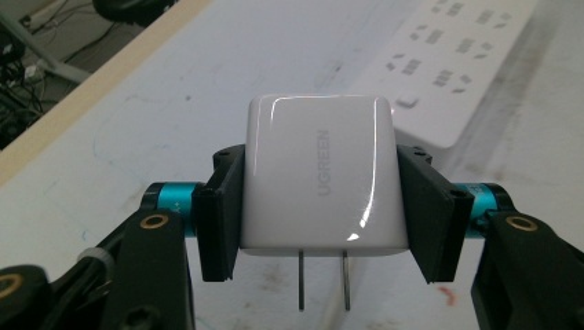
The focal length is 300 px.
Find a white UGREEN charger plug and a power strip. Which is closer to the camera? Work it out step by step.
White UGREEN charger plug: at (320, 175), depth ≈ 9.4 cm
Power strip: at (455, 69), depth ≈ 22.7 cm
Depths: 9.4 < 22.7
Closer to the camera: white UGREEN charger plug
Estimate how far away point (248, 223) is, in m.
0.092
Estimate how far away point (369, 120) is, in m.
0.100
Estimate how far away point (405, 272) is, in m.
0.186
